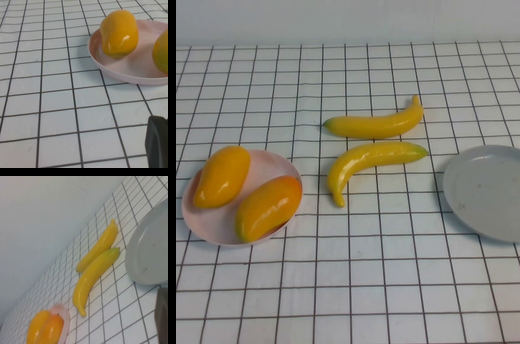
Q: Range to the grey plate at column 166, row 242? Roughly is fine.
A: That's 39 cm.
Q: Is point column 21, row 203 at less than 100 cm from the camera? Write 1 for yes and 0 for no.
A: 1
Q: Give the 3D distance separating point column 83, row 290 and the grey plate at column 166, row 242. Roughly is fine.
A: Roughly 23 cm in a straight line.
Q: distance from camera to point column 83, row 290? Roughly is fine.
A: Around 52 cm.
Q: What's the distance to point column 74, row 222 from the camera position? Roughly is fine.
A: About 83 cm from the camera.
